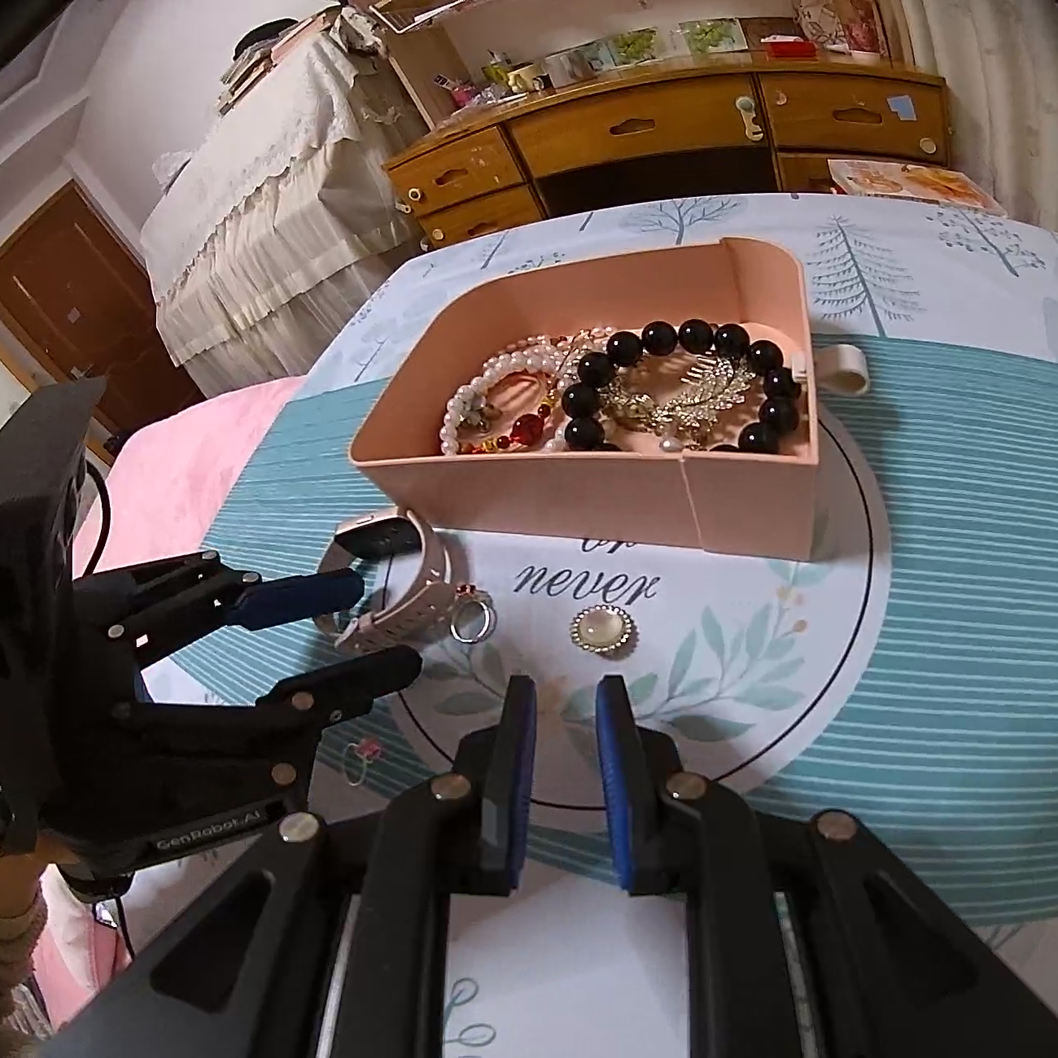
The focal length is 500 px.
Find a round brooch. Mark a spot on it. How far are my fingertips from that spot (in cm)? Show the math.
Where the fingertips would meet: pixel (568, 698), depth ≈ 12.9 cm
Round brooch: pixel (601, 629), depth ≈ 16.1 cm
Forward = object depth - fingertip depth = 16.1 - 12.9 = 3.2 cm
Right of the fingertips ≈ 1.1 cm
Down from the fingertips ≈ -1.4 cm
Total distance = √(forward² + right² + down²) = √(3.2² + 1.1² + (-1.4)²) = 3.7 cm
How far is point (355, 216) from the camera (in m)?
0.939
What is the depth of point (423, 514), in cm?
20.5
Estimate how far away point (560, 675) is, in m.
0.159
